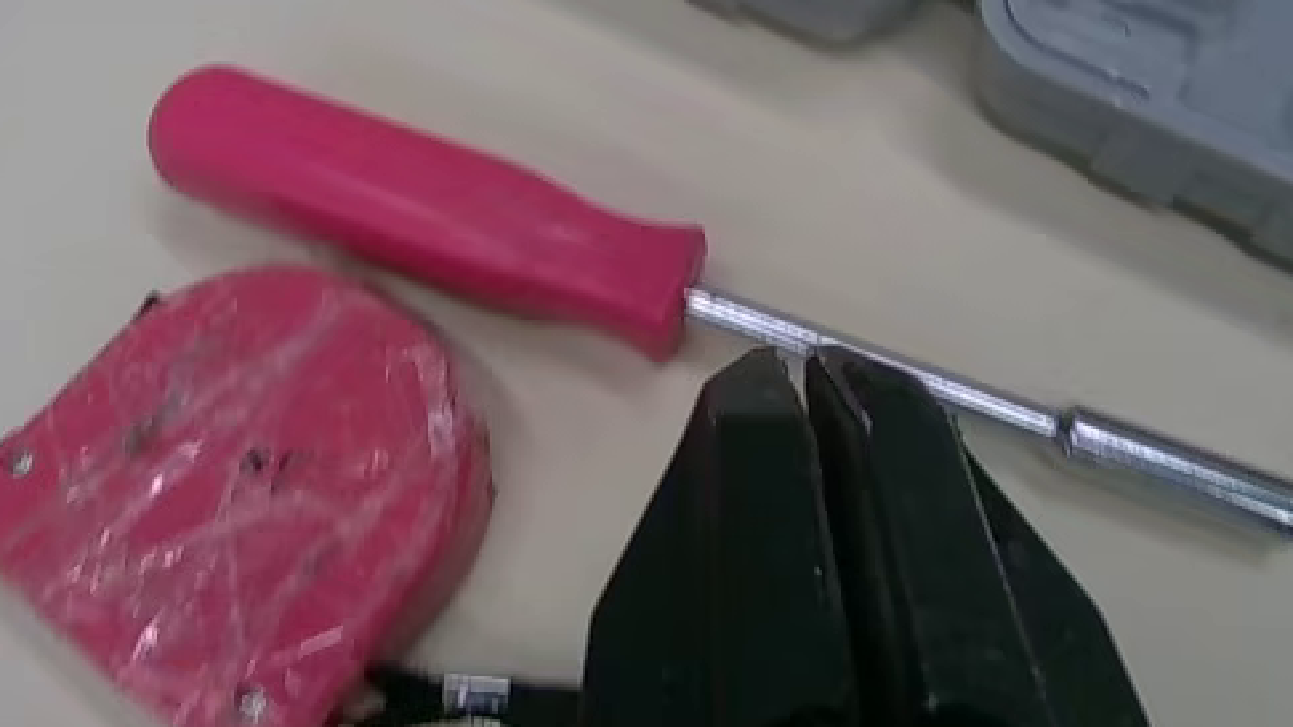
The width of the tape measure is 5.6 cm.
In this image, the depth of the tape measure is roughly 12.9 cm.
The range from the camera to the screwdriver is 14.6 cm.
